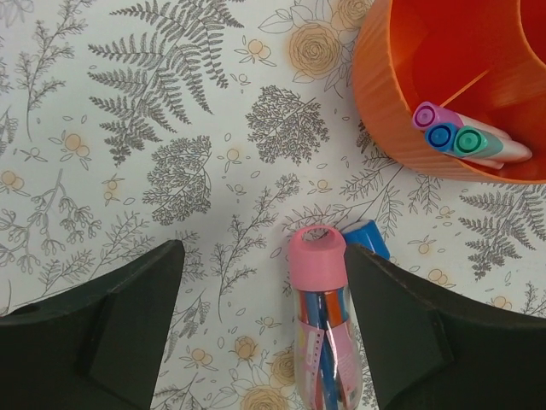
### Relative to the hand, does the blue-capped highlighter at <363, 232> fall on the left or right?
Right

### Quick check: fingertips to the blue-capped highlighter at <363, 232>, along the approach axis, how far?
Approximately 0.057 m

